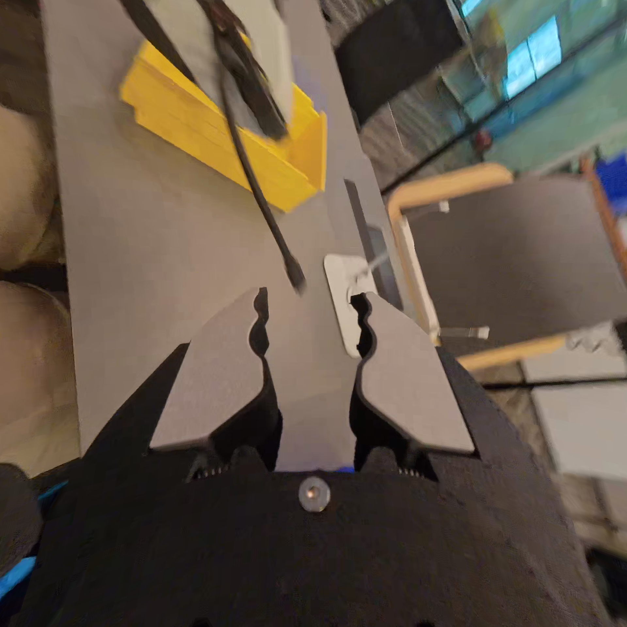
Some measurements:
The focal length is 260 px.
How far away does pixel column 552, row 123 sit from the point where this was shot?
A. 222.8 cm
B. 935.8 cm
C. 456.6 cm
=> C.
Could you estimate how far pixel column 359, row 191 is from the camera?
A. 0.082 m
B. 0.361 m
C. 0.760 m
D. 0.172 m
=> C.
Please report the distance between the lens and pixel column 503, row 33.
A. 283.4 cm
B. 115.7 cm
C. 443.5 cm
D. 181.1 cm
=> C.
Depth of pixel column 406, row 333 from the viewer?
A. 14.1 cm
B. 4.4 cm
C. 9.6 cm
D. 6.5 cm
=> C.
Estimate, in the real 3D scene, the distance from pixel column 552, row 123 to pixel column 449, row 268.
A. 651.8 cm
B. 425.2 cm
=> A.
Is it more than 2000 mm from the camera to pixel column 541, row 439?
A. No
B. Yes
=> B.
